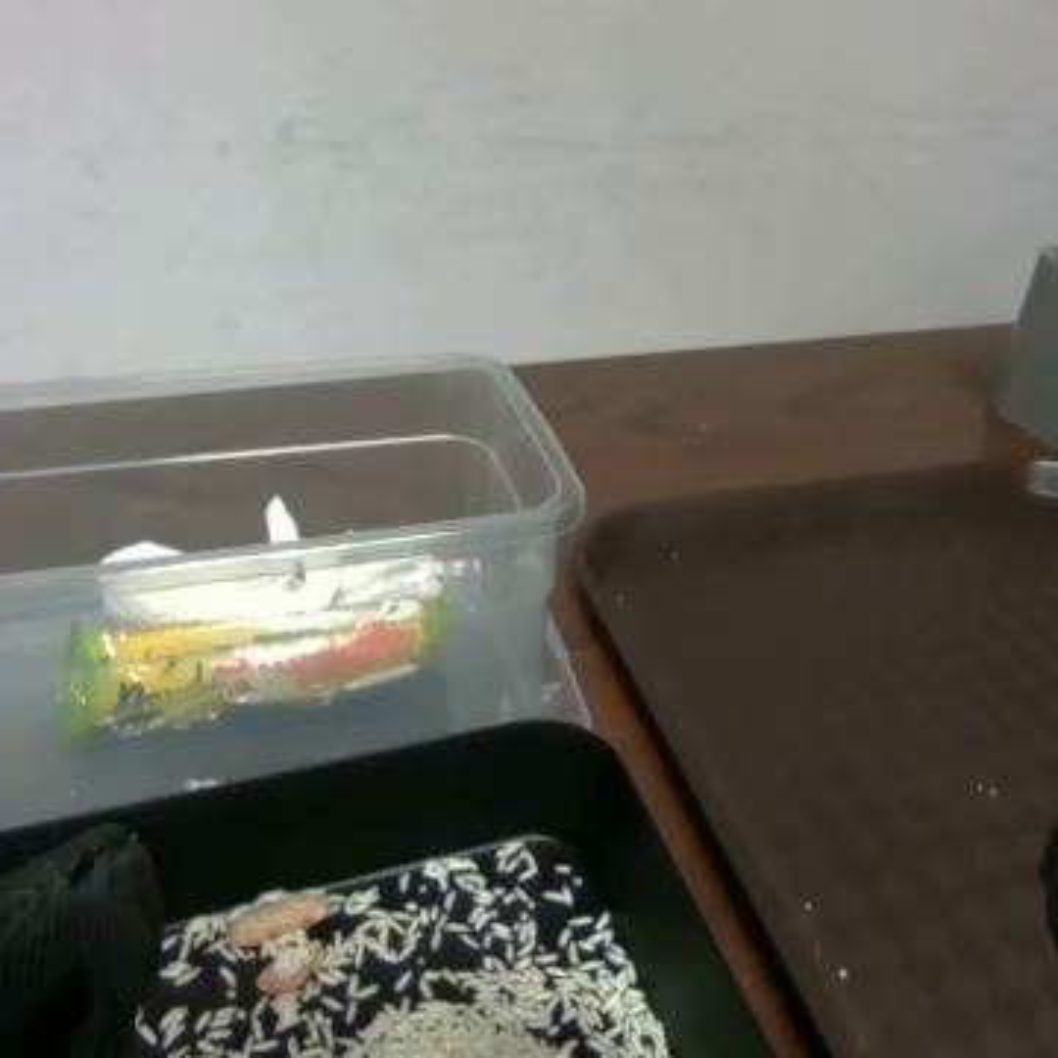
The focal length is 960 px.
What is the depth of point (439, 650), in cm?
28.4
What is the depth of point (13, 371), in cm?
52.6
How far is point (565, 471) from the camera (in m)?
0.291
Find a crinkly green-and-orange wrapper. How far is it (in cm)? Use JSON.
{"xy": [166, 674], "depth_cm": 25.9}
